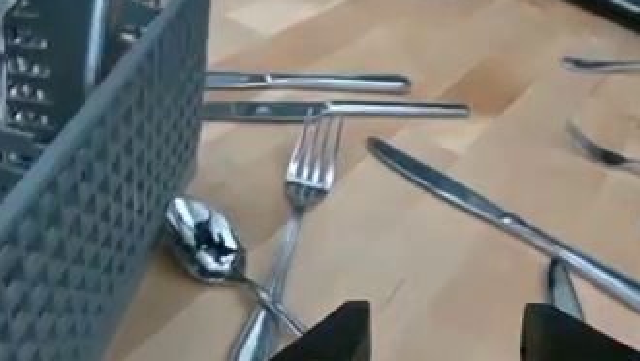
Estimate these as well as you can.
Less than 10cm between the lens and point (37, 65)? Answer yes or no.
No

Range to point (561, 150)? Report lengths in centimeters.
About 46.5cm

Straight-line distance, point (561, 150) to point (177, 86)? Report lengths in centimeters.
About 30.2cm

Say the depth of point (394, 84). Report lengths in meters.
About 0.491m

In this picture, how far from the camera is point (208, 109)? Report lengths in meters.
About 0.432m

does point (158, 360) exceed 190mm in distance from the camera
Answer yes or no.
Yes

